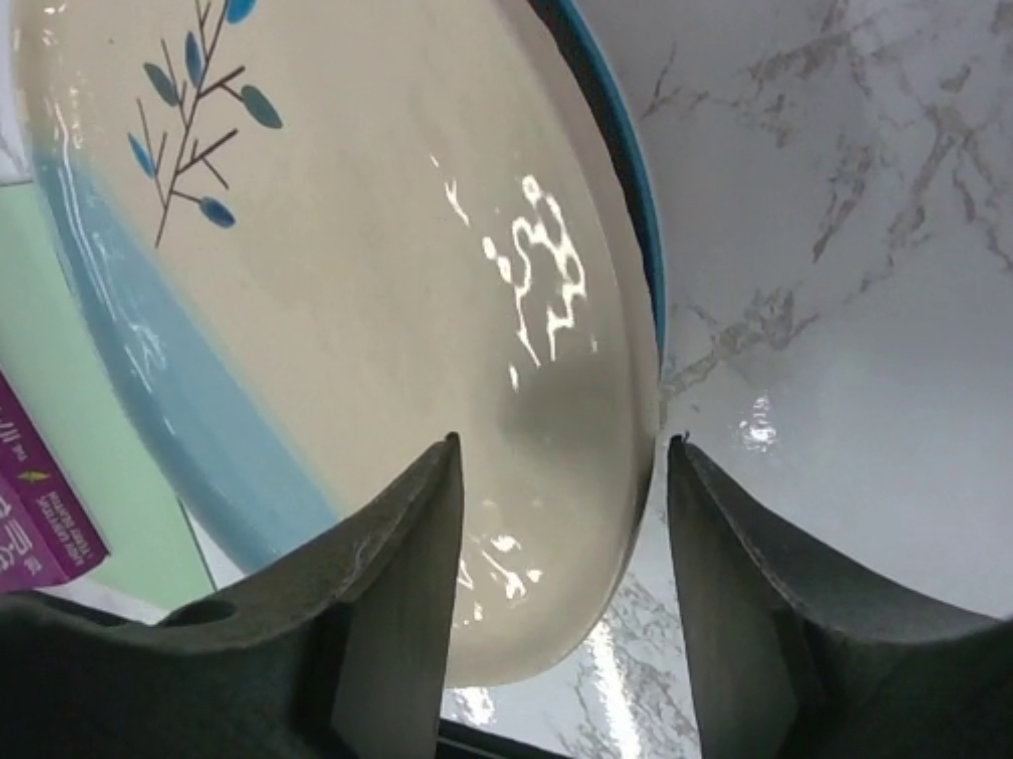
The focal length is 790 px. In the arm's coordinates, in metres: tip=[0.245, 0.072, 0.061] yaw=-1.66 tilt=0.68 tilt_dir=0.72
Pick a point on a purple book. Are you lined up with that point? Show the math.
Purple book: pixel (13, 529)
Spot straight below the gripper: (570, 455)
Offset right in the image: about -0.346 m
Offset up in the image: about -0.161 m
Image right, in the arm's axes = (cos(yaw), sin(yaw)) = (cos(-1.66), sin(-1.66)) = (-0.089, -0.996)
Image up, in the arm's axes = (-sin(yaw), cos(yaw)) = (0.996, -0.089)
Move = offset right * image right + offset up * image up = -0.346 * (-0.089, -0.996) + (-0.161) * (0.996, -0.089) = (-0.130, 0.359) m
New position = tip + move = (0.245, 0.072) + (-0.130, 0.359) = (0.115, 0.431) m
Distance to move = sqrt((-0.130)^2 + 0.359^2) = 0.382 m
Lined up (within 0.02 m)? 0.382 >= 0.02, so no
